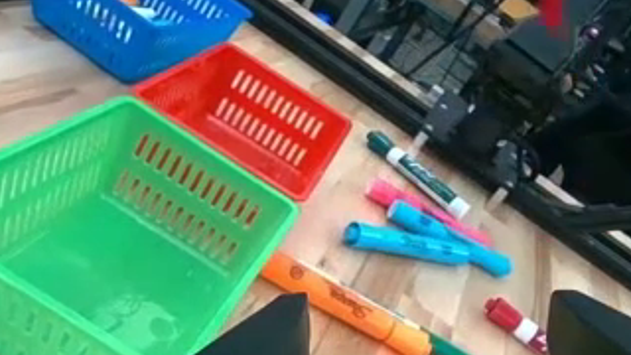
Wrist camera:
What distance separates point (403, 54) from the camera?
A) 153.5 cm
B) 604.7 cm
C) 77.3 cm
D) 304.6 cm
D
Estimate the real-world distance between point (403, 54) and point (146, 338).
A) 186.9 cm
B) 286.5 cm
B
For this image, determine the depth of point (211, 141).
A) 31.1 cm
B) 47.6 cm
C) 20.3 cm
B
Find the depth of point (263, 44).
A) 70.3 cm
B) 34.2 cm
A
